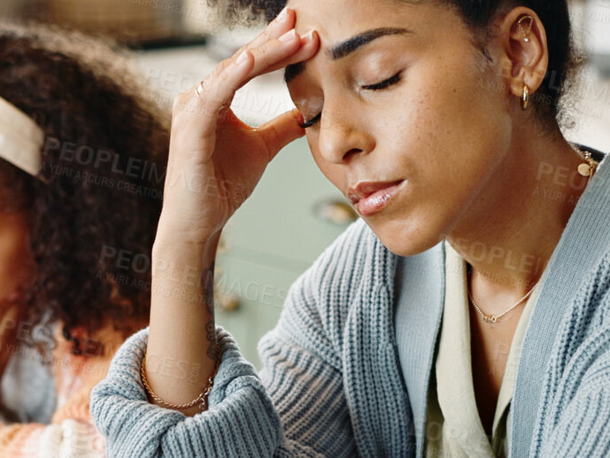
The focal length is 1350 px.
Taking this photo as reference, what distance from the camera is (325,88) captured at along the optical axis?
95 cm

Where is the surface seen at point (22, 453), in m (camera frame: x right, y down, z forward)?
(-0.26, 0.20, 1.20)

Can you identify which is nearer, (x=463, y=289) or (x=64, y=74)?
(x=463, y=289)

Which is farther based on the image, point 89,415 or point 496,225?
point 89,415

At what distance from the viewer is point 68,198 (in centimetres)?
141

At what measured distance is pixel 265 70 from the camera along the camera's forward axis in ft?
3.14

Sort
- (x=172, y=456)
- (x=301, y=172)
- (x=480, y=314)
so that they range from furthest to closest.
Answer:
1. (x=301, y=172)
2. (x=480, y=314)
3. (x=172, y=456)

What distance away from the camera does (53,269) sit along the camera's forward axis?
55.1 inches

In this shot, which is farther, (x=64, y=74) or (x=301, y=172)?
(x=301, y=172)

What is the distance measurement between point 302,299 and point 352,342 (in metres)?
0.08

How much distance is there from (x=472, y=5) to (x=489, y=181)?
136 mm

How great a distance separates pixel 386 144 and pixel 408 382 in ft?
0.82

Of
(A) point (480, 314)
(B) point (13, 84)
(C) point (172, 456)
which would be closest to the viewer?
(C) point (172, 456)

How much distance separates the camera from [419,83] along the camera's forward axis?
94 cm

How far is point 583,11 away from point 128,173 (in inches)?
56.8

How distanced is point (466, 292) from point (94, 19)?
8.51ft

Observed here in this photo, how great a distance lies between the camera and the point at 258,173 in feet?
3.66

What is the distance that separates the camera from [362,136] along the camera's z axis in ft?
3.11

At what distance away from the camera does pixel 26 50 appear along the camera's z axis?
57.1 inches

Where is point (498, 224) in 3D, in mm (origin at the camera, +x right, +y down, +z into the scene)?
(146, -3, 1047)

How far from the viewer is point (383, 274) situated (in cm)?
112

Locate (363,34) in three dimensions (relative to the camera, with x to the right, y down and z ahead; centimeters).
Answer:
(4, -13, 94)

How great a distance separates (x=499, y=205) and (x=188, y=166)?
0.24 m
